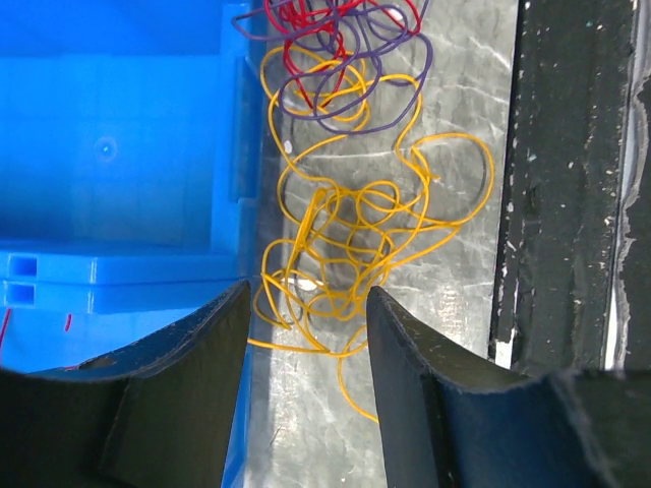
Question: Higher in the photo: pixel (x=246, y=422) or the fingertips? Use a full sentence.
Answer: In the photo, the fingertips appear higher than pixel (x=246, y=422).

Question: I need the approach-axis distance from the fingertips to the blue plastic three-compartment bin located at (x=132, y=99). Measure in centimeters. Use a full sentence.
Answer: The fingertips would draw level with the blue plastic three-compartment bin after a forward move of 16.1 cm.

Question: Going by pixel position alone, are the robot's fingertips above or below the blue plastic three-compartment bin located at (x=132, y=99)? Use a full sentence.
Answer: In the image, the robot's fingertips are below the blue plastic three-compartment bin located at (x=132, y=99).

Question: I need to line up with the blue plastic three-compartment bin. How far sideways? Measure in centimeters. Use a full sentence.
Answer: For the fingers to line up with the blue plastic three-compartment bin, the hand should shift 12.4 cm to the left.

